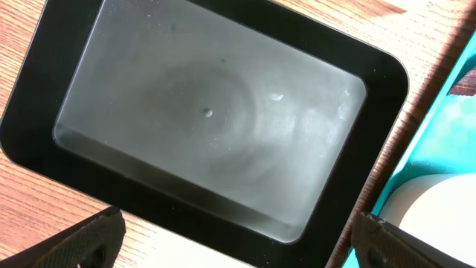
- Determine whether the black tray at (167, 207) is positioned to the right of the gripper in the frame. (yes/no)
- no
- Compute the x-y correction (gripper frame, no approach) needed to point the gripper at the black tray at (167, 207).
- 0.061 m to the left, 0.077 m down
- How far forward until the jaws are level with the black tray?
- approximately 0.090 m
